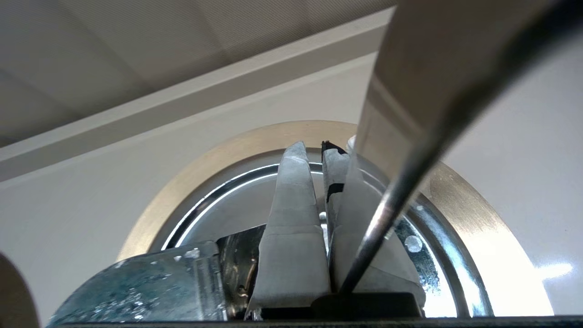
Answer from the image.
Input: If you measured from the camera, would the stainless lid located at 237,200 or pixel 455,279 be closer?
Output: pixel 455,279
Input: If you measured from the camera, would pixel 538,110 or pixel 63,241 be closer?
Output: pixel 538,110
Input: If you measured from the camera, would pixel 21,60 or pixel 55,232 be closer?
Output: pixel 21,60
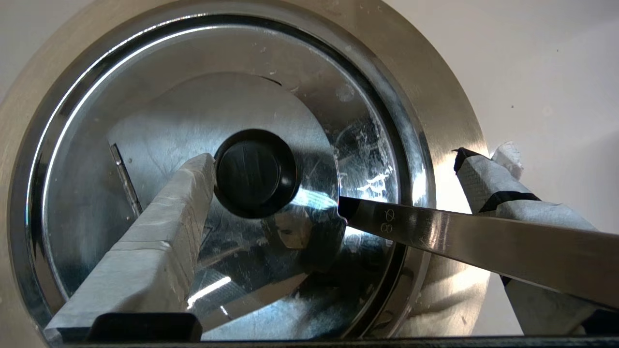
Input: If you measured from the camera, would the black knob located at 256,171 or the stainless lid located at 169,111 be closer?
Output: black knob
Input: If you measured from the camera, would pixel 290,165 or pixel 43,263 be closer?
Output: pixel 290,165
